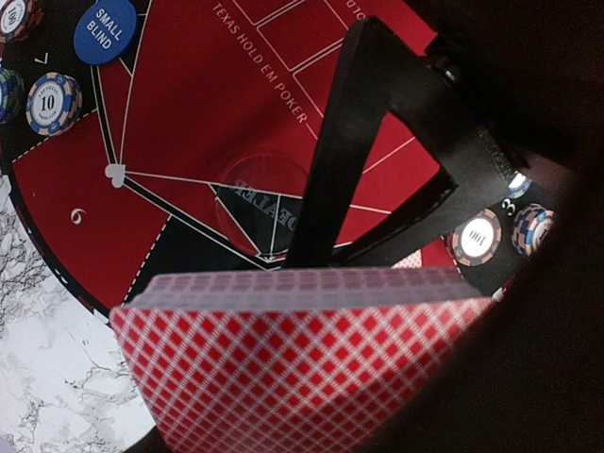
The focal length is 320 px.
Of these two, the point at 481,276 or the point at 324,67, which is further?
the point at 481,276

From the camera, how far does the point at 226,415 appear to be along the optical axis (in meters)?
0.049

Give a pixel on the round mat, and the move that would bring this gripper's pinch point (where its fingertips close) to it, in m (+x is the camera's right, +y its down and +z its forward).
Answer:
(209, 113), offset (-0.059, -0.122, 0.078)

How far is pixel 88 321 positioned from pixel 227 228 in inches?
5.52

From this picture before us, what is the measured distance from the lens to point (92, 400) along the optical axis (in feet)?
0.714

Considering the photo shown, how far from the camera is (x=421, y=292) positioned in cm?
4.6

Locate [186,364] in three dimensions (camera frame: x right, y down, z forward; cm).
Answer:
(-1.9, 2.1, 4.5)

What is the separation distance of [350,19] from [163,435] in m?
0.212

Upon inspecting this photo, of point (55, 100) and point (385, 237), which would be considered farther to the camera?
point (55, 100)

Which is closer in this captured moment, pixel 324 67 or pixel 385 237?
pixel 385 237

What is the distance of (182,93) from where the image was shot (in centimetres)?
16.6

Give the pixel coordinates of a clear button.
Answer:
(269, 193)

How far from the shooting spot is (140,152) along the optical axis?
172mm

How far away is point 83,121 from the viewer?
163mm

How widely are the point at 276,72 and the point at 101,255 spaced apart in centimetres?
16.4

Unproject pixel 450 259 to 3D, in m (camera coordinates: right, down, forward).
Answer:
(0.099, 0.018, 0.206)

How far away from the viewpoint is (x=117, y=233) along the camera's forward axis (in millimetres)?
183

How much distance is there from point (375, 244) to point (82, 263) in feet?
0.663

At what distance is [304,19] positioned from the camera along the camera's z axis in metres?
0.161
